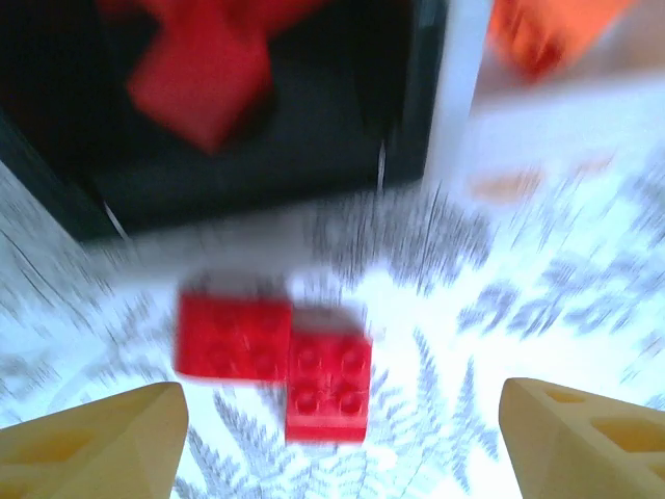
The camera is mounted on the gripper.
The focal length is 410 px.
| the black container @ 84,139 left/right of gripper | left |
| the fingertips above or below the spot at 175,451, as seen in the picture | above |
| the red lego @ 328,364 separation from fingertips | 2.4 in |
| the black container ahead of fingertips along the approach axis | 2.5 in |
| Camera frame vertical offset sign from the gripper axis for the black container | up |
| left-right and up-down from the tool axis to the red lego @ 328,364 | left: 0.2 in, then down: 1.3 in |
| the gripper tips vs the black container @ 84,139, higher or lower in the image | lower |
